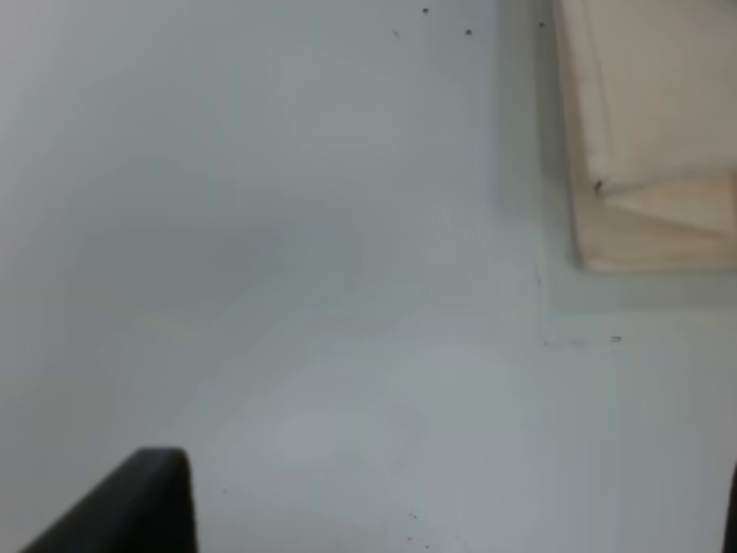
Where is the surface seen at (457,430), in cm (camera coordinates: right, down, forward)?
(3.1, 5.3, 36.7)

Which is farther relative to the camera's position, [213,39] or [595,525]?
[213,39]

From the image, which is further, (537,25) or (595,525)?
(537,25)

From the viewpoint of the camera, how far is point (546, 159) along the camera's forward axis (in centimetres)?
42.4

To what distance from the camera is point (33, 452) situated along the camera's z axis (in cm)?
37.5

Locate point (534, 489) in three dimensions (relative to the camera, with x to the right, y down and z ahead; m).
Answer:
(0.056, 0.072, 0.354)

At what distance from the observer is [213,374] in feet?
1.264

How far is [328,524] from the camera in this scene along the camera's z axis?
1.161 ft

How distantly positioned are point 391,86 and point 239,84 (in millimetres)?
65

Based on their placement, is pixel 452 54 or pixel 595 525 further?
pixel 452 54

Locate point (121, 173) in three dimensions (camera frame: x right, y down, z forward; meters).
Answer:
(-0.100, -0.042, 0.436)

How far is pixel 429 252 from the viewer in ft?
1.330

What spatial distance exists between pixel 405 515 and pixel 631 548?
75 mm

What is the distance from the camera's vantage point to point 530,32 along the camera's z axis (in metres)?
0.465

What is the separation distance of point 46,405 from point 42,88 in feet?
0.493

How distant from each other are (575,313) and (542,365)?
25 mm

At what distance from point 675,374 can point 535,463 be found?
2.40 inches

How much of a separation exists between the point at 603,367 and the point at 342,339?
3.75 inches

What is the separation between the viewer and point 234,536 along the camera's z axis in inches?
13.96

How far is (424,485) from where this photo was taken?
1.174 feet

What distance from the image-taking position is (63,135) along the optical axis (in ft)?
1.472
